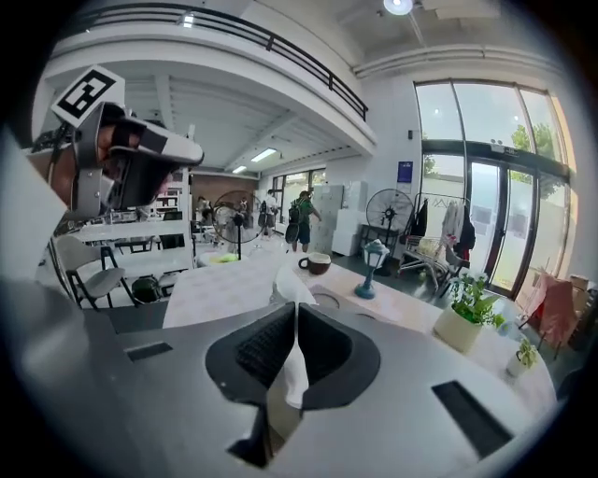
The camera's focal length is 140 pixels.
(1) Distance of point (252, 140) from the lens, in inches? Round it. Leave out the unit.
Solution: 118
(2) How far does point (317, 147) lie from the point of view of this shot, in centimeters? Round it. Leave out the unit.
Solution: 335
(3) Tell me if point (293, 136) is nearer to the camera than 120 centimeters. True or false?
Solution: False.
